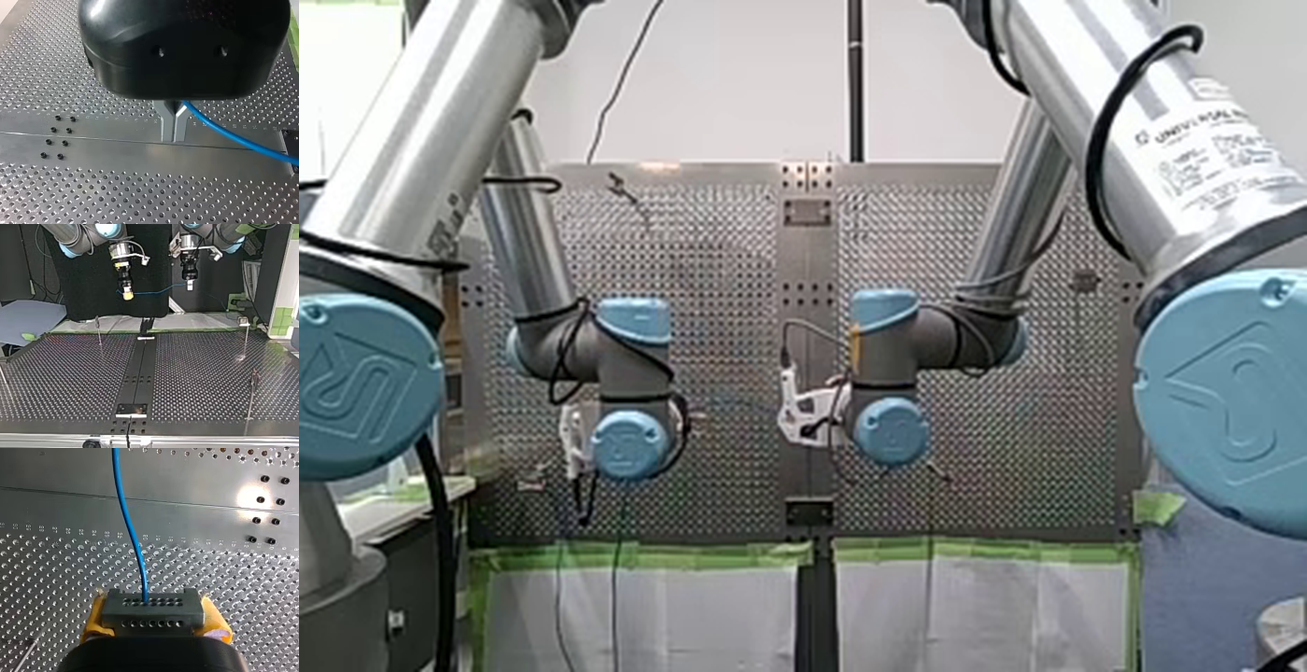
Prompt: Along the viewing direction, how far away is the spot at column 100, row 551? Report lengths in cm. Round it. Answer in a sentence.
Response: In camera coordinates, the spot at column 100, row 551 has a depth of 45cm.

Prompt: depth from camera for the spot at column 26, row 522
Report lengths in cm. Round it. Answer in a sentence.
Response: The spot at column 26, row 522 lies at roughly 43cm from the camera.

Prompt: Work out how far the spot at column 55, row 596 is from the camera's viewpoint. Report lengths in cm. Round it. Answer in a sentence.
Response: Measured from the camera, the spot at column 55, row 596 is 47cm away.

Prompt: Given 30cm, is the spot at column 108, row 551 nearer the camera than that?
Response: no

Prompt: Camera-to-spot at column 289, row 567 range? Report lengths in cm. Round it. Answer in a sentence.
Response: The distance from the camera to the spot at column 289, row 567 is 46cm.

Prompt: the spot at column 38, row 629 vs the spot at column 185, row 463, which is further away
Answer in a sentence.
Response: In this photo, of the spot at column 38, row 629 and the spot at column 185, row 463, the more distant one is the spot at column 38, row 629.

